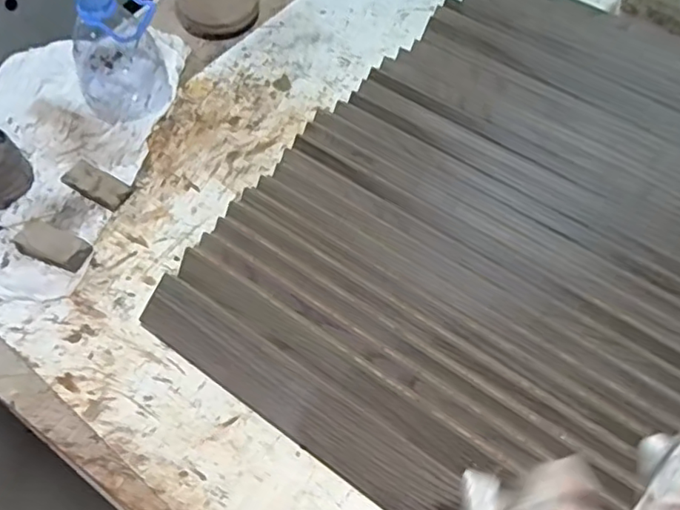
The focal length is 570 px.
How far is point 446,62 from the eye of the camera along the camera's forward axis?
65.1 cm

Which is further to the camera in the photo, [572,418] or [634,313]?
[634,313]

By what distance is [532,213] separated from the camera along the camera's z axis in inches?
21.37

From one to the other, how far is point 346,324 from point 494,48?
37.3 centimetres

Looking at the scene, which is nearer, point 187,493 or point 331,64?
point 187,493

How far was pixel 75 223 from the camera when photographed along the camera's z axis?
620 mm

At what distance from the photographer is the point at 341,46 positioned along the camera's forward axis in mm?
742

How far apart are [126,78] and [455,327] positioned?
18.97 inches

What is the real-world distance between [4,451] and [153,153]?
50.51 inches

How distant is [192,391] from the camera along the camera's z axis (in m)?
0.50

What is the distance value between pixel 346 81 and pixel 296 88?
0.06 m

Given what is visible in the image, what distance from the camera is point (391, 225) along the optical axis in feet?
1.77

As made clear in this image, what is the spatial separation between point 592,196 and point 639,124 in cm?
9.9

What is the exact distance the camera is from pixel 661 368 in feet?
1.48

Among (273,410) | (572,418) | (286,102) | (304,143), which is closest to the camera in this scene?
(572,418)

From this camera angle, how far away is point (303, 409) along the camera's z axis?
1.533 feet

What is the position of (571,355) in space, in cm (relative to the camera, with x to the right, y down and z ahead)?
(19.2, 8.4, 46.1)

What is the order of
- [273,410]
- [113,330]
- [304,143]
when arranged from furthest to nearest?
1. [304,143]
2. [113,330]
3. [273,410]

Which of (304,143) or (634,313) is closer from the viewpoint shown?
(634,313)

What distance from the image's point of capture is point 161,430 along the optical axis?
48.3cm

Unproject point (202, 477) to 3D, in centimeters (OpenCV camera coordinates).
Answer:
(-11.4, 18.4, 46.0)

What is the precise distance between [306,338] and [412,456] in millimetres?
132

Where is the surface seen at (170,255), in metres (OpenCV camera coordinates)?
(-0.170, 0.002, 0.584)
